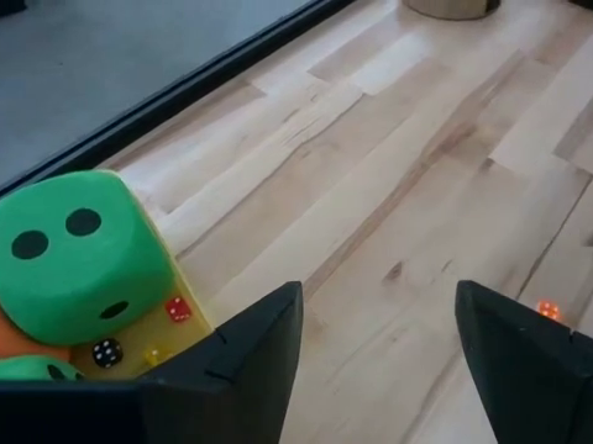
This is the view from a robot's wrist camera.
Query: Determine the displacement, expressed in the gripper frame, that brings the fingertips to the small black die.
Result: left: 17.0 cm, then down: 11.5 cm, then forward: 12.5 cm
